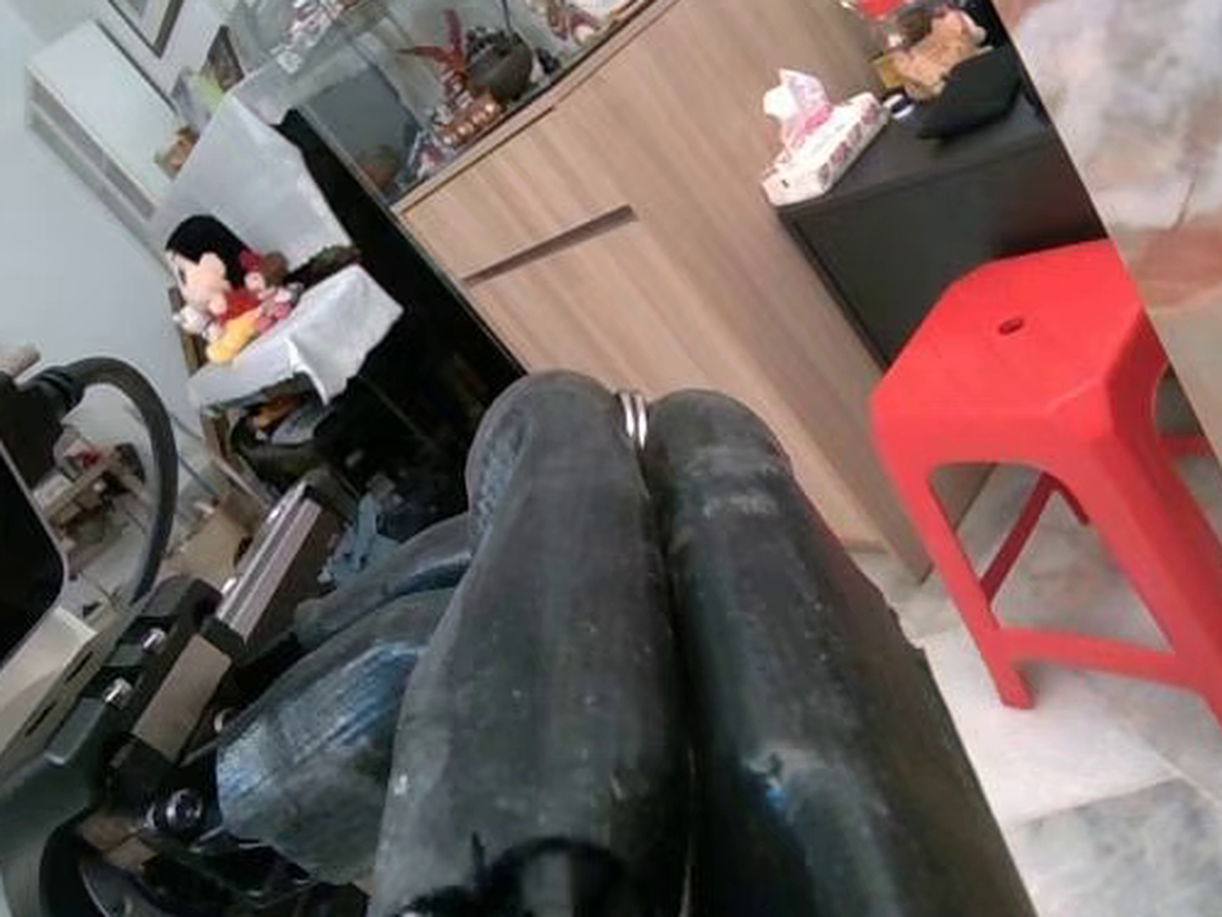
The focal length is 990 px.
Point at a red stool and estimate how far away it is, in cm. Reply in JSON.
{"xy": [1035, 367], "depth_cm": 78.7}
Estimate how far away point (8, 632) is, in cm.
14.8
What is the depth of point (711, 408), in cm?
8.8
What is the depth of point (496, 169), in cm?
120.6
